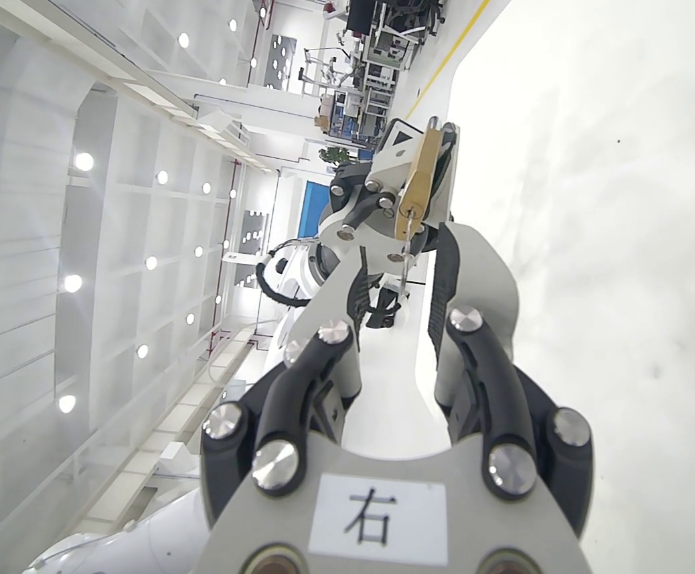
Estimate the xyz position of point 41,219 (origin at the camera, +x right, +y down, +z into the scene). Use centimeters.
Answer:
(-310.6, -67.4, 329.6)

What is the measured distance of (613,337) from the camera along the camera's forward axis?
0.186 m

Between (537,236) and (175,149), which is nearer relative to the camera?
(537,236)

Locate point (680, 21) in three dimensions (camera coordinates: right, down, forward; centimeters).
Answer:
(19.3, -15.3, 13.4)

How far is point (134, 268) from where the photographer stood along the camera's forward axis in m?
4.742

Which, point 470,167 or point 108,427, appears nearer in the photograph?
point 470,167

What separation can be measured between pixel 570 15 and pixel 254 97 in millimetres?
6018

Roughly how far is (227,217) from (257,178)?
40.64 inches

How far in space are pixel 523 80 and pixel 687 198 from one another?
0.238 meters

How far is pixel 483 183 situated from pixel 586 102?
0.169m

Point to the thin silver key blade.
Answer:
[406, 253]

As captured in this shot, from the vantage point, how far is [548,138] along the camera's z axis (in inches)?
10.15

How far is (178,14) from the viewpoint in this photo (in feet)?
14.104

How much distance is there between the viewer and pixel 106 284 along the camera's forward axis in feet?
14.121

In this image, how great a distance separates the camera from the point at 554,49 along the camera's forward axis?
24.9 centimetres

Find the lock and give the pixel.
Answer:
[419,176]

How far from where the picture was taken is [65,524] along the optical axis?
408.4 cm

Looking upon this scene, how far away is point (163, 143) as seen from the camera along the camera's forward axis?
481.3cm

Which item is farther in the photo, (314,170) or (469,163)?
(314,170)
